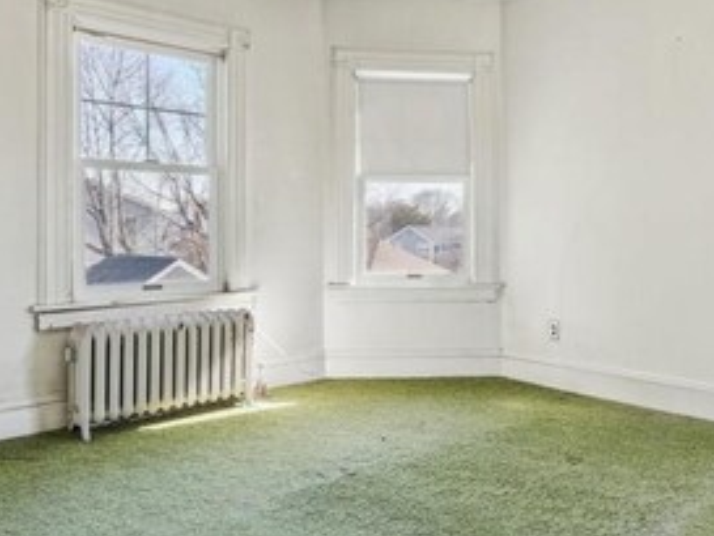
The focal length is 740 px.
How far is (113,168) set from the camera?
4510 mm

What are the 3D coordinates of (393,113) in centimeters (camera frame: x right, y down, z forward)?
(29, -108, 521)

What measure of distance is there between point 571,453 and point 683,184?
1706 mm

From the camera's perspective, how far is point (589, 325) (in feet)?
14.9

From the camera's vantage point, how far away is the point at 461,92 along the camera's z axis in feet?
16.9

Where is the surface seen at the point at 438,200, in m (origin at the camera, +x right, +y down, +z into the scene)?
(0.60, -0.48, 5.20)

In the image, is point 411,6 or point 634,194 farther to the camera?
point 411,6

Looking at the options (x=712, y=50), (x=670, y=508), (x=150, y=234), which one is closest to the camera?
(x=670, y=508)

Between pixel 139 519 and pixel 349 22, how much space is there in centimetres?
351

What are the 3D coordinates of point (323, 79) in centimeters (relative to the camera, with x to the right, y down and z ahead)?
(-19, -129, 521)

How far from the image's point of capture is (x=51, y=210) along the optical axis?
426cm

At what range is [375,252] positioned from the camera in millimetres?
5284

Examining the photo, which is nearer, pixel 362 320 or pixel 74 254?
pixel 74 254

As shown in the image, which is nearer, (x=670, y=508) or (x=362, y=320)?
(x=670, y=508)

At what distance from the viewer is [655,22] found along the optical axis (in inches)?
161

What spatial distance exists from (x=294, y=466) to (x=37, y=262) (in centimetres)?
180

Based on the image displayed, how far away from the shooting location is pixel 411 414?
13.9 feet

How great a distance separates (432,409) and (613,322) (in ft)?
4.04

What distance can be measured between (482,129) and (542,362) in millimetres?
1661

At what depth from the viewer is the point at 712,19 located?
3.76m

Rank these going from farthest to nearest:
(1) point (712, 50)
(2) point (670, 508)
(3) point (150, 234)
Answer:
(3) point (150, 234) > (1) point (712, 50) > (2) point (670, 508)

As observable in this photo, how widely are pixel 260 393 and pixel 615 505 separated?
2.67m

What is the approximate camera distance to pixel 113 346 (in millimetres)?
4240
